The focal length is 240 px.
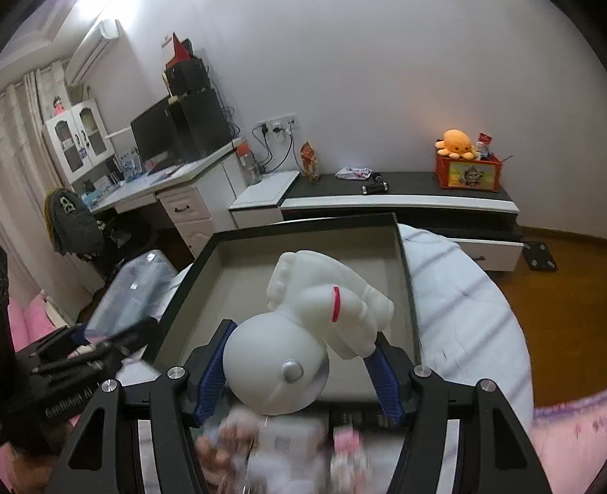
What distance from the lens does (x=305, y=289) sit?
9.4cm

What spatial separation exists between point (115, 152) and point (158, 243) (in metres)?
1.073

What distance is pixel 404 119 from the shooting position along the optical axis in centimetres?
107.6

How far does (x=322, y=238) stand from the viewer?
350 mm

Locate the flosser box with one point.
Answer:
(132, 285)

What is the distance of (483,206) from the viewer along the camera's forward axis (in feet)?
2.815

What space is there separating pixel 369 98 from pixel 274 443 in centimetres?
135.4

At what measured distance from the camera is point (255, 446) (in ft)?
0.517

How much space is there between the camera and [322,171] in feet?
4.650

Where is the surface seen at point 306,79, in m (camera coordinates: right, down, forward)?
(0.024, -0.894, 1.078)

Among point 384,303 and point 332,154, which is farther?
point 332,154

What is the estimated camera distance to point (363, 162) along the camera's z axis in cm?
130.7

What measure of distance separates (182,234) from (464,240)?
4.836 feet

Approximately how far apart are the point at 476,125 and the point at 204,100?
1.469 m

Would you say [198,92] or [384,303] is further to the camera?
[198,92]

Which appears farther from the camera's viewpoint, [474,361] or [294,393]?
[474,361]

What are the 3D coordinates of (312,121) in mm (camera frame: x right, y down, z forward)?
(55, -700, 1232)

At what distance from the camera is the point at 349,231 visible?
0.336m
